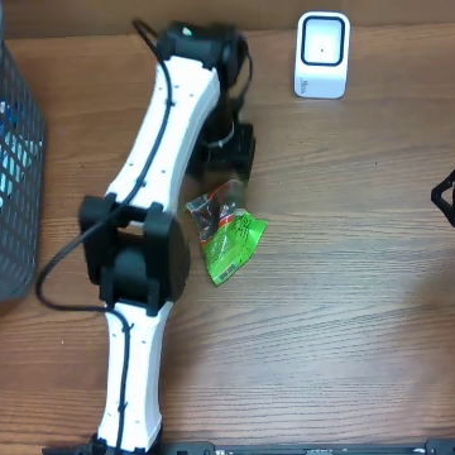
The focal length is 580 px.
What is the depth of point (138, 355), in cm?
62.4
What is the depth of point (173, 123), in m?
0.575
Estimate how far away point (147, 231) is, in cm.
53.0
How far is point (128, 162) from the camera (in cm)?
56.2
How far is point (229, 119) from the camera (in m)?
0.727
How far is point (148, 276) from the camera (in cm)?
57.0
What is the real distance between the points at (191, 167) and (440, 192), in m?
0.335
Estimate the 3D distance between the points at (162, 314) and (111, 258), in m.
0.085
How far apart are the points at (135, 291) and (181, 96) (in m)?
0.204
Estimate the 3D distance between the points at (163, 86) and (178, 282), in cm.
20.3
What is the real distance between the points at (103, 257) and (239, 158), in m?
0.260
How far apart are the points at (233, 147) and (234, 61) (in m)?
0.144
